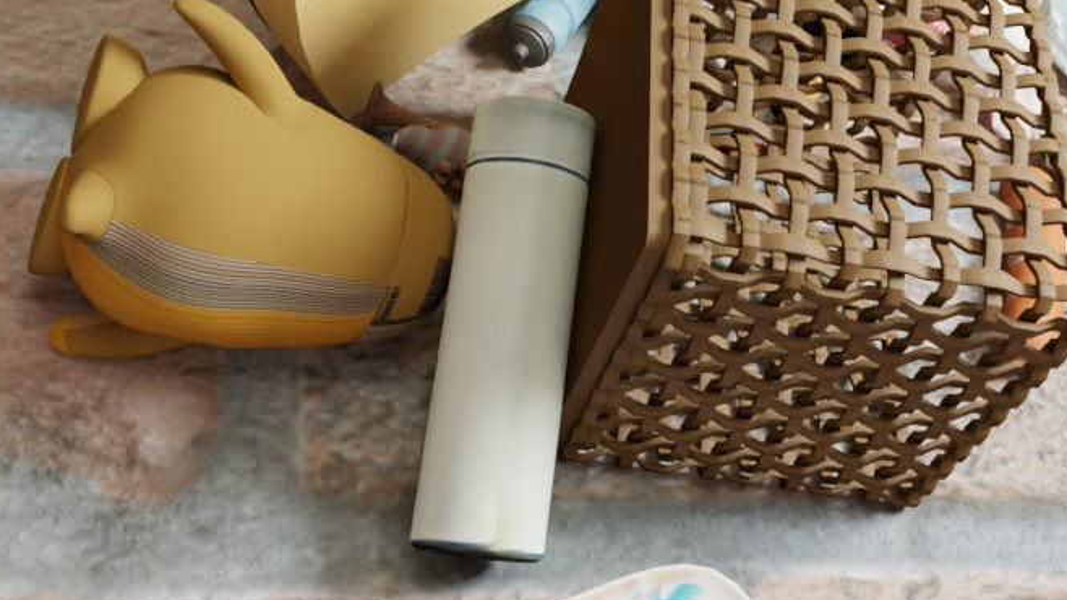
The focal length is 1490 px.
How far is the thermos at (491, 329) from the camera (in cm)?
75.4
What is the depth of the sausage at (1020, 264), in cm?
96.4
